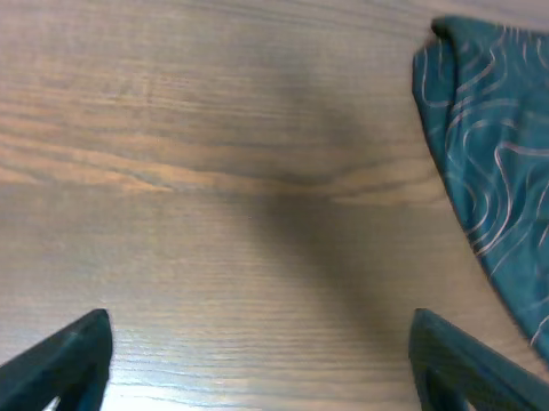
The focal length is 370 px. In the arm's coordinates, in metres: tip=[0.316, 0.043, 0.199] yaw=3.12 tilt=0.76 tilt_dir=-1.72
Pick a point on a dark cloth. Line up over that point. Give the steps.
Dark cloth: pixel (522, 104)
Going straight down, the gripper lands at: (226, 332)
Offset right in the image ≈ 0.257 m
Offset up in the image ≈ 0.196 m
Image right, in the arm's axes = (cos(yaw), sin(yaw)) = (cos(3.12), sin(3.12)) = (-1.000, 0.022)
Image up, in the arm's axes = (-sin(yaw), cos(yaw)) = (-0.022, -1.000)
Move = offset right × image right + offset up × image up = 0.257 × (-1.000, 0.022) + 0.196 × (-0.022, -1.000) = (-0.261, -0.190) m
New position = tip + move = (0.316, 0.043) + (-0.261, -0.190) = (0.055, -0.147) m
Length of the move = √((-0.261)² + (-0.190)²) = 0.323 m
Lined up to begin with (within 0.02 m)? 0.323 ≥ 0.02, so no
